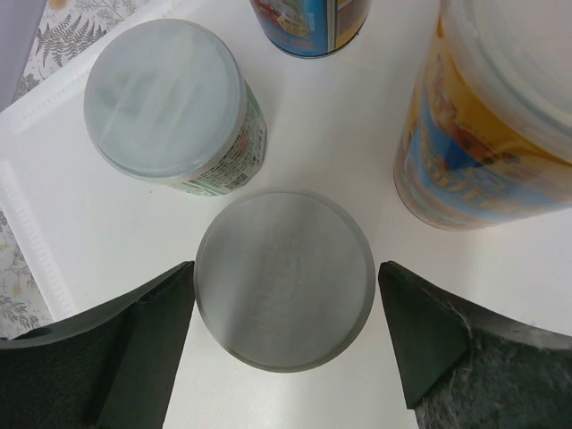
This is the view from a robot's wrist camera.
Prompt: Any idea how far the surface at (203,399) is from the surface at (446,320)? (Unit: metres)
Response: It's about 0.161 m.

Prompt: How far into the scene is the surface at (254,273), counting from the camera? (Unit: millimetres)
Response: Its depth is about 124 mm.

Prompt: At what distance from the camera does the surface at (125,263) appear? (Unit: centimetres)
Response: Approximately 20.9 cm.

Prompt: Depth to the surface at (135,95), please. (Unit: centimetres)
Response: Around 14.0 cm.

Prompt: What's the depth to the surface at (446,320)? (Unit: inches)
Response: 3.2 in, roughly.

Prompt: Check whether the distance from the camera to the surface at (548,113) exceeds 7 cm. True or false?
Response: False

